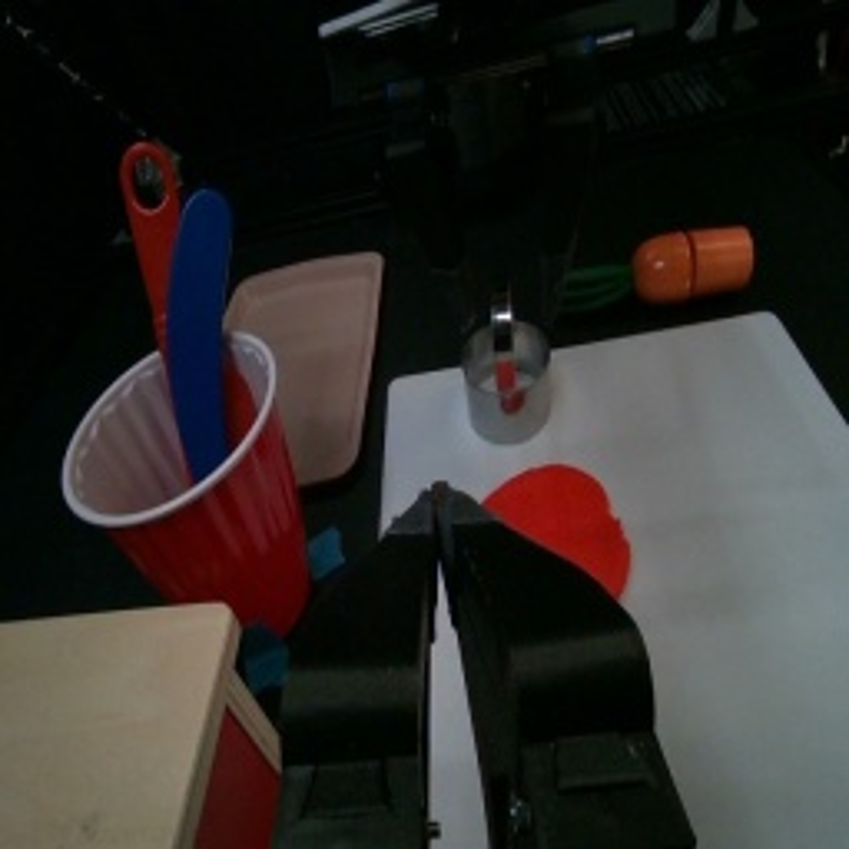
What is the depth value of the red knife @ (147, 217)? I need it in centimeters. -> About 25.6 cm from the camera.
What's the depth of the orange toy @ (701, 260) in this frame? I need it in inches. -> Depth: 14.2 in.
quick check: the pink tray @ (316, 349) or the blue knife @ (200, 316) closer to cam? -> The blue knife is in front.
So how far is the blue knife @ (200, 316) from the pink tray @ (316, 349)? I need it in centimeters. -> I'd say 19.0 cm.
